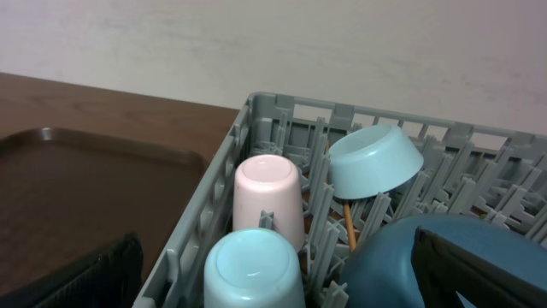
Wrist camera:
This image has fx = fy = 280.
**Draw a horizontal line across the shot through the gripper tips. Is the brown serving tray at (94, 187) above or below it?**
The brown serving tray at (94, 187) appears above the gripper tips in the shot.

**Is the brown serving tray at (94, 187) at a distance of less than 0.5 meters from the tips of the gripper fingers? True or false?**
True.

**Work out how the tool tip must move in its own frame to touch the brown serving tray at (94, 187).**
Move the gripper 8.9 inches to the left, 4.5 inches down and 8.9 inches forward.

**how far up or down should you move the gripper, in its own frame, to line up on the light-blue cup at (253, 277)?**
The up/down offset of the light-blue cup at (253, 277) from the tool axis, in gripper coordinates, is 2.2 inches down.

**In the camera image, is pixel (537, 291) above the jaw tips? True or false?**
False.

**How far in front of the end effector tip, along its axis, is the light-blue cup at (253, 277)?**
It's 1.6 inches.

